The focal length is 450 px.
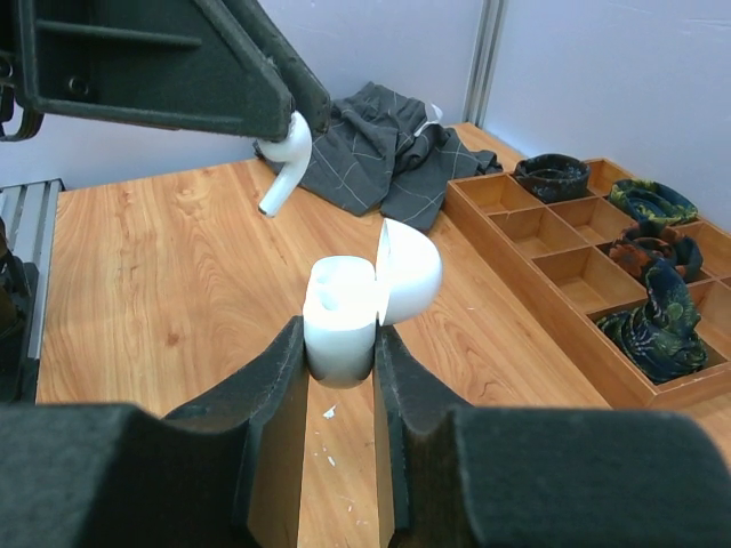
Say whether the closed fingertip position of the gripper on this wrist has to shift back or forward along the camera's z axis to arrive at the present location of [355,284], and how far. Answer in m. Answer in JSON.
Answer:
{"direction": "back", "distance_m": 0.018}

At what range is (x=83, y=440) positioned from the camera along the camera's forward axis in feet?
0.108

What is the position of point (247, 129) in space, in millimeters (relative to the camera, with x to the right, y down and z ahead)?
(-32, -39, 123)

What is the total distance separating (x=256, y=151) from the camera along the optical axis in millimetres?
724

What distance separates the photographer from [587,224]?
587 millimetres

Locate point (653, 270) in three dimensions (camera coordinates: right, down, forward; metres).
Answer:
(0.254, -0.001, 0.384)

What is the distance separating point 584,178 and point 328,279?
51.4 cm

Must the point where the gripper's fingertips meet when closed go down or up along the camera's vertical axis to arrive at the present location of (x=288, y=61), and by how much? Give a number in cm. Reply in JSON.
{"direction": "up", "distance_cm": 8.3}

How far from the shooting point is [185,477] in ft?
0.164

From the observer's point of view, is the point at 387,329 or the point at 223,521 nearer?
the point at 223,521

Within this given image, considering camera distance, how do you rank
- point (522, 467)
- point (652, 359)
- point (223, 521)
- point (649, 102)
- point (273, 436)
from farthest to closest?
1. point (649, 102)
2. point (652, 359)
3. point (273, 436)
4. point (223, 521)
5. point (522, 467)

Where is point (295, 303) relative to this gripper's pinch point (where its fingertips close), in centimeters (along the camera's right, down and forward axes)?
(-6.4, 1.4, 32.2)

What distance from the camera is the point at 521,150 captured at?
80.4cm

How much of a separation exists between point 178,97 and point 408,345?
0.343 meters

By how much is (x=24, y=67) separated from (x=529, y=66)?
2.528 feet

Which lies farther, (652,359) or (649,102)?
(649,102)

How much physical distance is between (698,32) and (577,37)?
17.0 cm

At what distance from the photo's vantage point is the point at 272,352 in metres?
0.111

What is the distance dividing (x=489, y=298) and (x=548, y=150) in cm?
39.0

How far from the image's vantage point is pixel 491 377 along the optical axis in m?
0.406

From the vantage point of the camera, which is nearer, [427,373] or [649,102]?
[427,373]

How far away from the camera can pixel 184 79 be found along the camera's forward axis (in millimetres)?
127

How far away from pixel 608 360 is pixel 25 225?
2.223 ft

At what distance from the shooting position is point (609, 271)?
467 mm

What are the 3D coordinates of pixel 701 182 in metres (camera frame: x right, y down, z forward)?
(0.416, -0.109, 0.539)

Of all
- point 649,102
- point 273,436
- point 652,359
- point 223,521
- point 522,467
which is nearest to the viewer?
point 522,467

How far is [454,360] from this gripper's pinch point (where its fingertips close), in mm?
294
